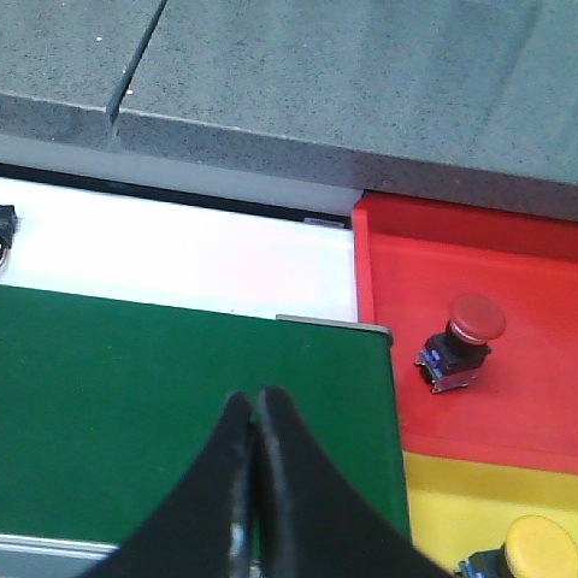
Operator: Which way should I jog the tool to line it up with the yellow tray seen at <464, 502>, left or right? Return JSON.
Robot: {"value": "right"}
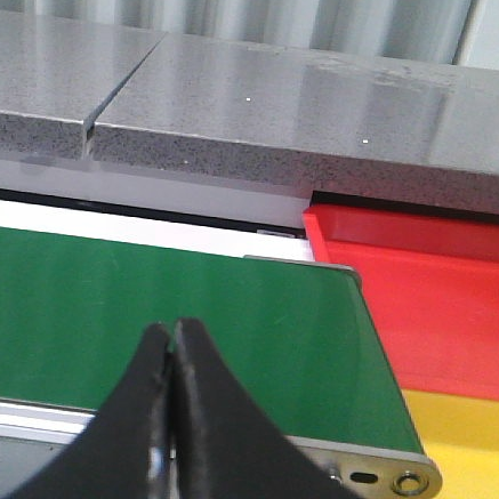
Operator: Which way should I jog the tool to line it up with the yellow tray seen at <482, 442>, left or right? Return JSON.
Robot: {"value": "right"}
